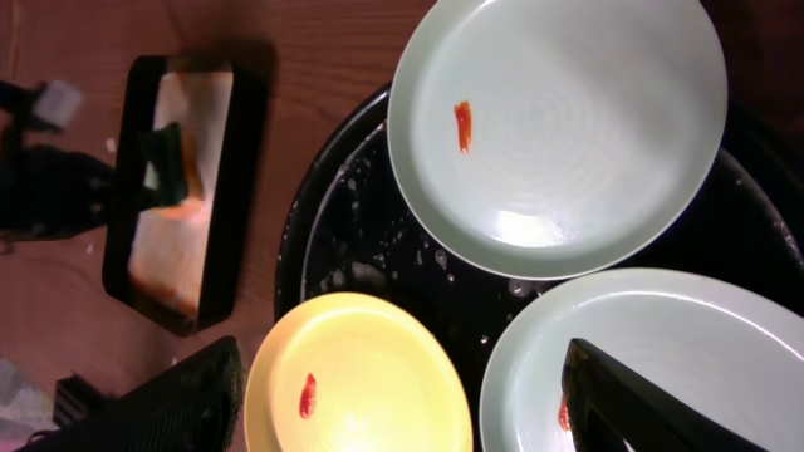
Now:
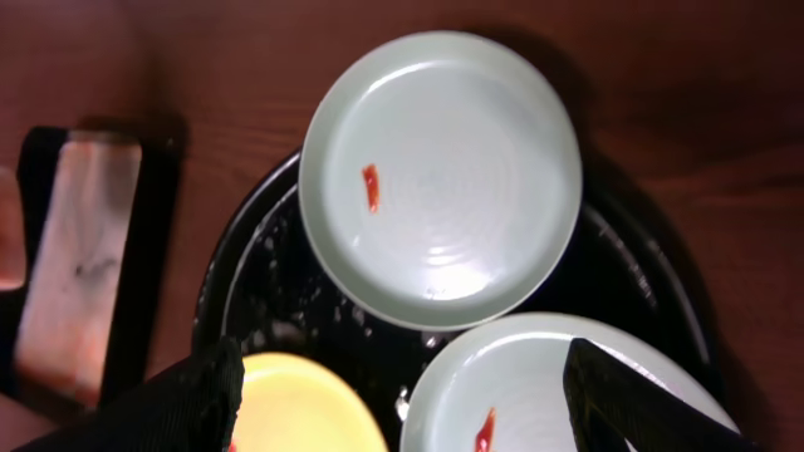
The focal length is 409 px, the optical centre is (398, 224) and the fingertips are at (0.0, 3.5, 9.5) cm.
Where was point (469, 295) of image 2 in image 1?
[564, 246]
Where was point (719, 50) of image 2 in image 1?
out of view
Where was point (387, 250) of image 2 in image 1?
[476, 193]
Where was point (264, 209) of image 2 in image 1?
[348, 149]
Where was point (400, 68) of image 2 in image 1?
out of view
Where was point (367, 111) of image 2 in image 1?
[465, 40]
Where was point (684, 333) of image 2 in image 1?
out of view
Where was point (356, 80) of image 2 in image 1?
[455, 4]
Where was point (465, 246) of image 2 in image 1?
[564, 193]
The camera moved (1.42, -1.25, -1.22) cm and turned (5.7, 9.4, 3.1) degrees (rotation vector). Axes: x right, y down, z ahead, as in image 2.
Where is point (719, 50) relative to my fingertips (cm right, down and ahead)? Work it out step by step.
Match in image 1: out of view, so can't triangulate
Depth ≈ 23.2 cm
Right of the camera ≈ 18.5 cm
Down from the camera ≈ -10.0 cm
Offset = (right, down, depth) − fingertips = (18.5, -10.0, 23.2) − (0.0, 3.5, 9.5) = (18.5, -13.5, 13.7) cm
Between the fingers? no
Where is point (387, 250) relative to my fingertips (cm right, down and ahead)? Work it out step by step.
Match in image 1: (476, 193)
Lens distortion: small
Without the rotation = (476, 193) rotated by (-5.7, -9.4, -3.1) degrees = (407, 232)
Parallax in x = 407 − 387 = 20 px
Pixels from centre = 407 − 398 = 9 px
Depth = (focal length × move right − pixels from centre × move ahead) ÷ parallax = (409 × 1.42 − 9 × (-1.22)) ÷ 20 = (580.78 − (-10.98)) ÷ 20 = 591.76 ÷ 20 = 29.6 cm
Right of the camera = (x − centre x) × depth ÷ focal length = (387 − 398) × 29.6 ÷ 409 = -0.8 cm
Down from the camera = (y − centre y) × depth ÷ focal length = (250 − 224) × 29.6 ÷ 409 = 1.9 cm
Offset = (right, down, depth) − fingertips = (-0.8, 1.9, 29.6) − (0.0, 3.5, 9.5) = (-0.8, -1.6, 20.1) cm
Between the fingers? no
